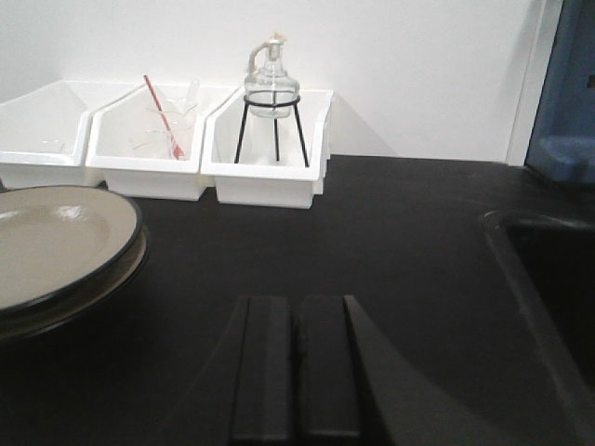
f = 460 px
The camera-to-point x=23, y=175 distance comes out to 65.6 cm.
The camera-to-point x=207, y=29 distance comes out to 74.0 cm.
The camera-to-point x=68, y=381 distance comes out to 36.7 cm.
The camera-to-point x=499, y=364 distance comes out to 38.2 cm.
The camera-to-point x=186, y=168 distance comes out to 59.9 cm.
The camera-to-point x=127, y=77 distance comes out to 79.7 cm.
